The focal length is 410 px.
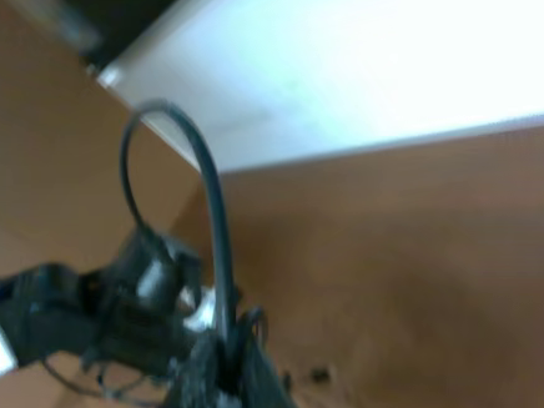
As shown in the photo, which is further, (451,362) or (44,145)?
(44,145)

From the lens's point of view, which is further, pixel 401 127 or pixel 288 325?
pixel 401 127

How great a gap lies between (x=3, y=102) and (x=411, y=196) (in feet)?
2.758

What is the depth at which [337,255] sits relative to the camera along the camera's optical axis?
63.9cm

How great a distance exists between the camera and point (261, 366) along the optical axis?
2.86 inches

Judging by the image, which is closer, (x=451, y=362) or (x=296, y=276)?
(x=451, y=362)

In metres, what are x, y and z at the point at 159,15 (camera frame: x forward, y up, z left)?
(0.727, 0.349, 0.209)

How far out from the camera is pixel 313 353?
54.6 cm

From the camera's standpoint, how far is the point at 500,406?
385 mm

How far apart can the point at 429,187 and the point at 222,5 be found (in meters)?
0.429

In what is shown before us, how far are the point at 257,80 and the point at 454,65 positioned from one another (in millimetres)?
335

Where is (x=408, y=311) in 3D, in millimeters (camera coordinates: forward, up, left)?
(503, -129, -163)

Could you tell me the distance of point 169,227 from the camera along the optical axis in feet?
3.553

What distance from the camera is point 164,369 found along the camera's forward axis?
36.1 cm

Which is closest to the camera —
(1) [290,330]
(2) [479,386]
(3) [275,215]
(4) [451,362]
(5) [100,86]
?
(2) [479,386]

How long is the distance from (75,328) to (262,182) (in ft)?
2.154

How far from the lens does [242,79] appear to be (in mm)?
768

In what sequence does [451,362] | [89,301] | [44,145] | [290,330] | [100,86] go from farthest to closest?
[100,86], [44,145], [290,330], [451,362], [89,301]

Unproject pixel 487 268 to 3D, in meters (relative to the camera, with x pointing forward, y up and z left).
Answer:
(0.478, -0.073, -0.241)

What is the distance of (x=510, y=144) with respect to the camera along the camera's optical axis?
571mm

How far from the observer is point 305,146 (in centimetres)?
84.7

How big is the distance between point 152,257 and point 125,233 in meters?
0.705

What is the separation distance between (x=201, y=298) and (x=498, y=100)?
470 millimetres
